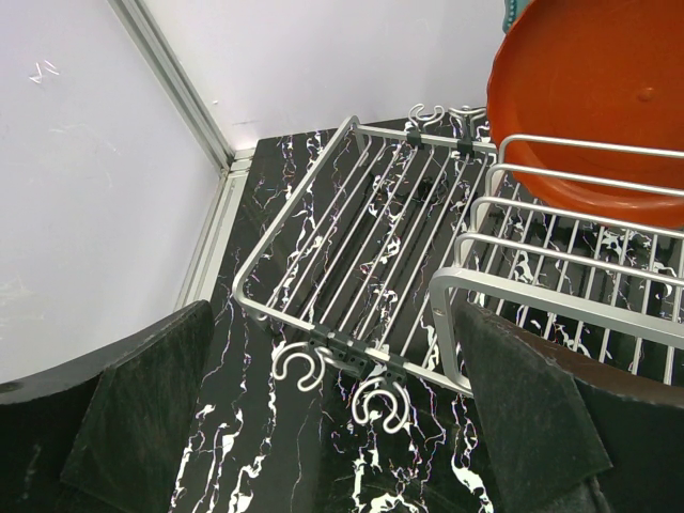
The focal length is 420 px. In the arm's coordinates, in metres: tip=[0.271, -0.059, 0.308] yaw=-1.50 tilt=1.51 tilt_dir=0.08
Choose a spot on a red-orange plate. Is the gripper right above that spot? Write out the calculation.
Red-orange plate: at (588, 70)
Spot straight below the gripper: (417, 472)
Error right in the image ≈ 0.144 m
Error up in the image ≈ 0.166 m
Image right, in the arm's axes = (cos(yaw), sin(yaw)) = (cos(-1.50), sin(-1.50)) = (0.071, -0.997)
Image up, in the arm's axes = (-sin(yaw), cos(yaw)) = (0.997, 0.071)
Move = error right · image right + error up · image up = 0.144 · (0.071, -0.997) + 0.166 · (0.997, 0.071) = (0.176, -0.132) m
Target = tip + move = (0.271, -0.059) + (0.176, -0.132) = (0.447, -0.191) m
Distance to move = √(0.176² + (-0.132)²) = 0.220 m
Lined up (within 0.02 m)? 0.220 ≥ 0.02, so no
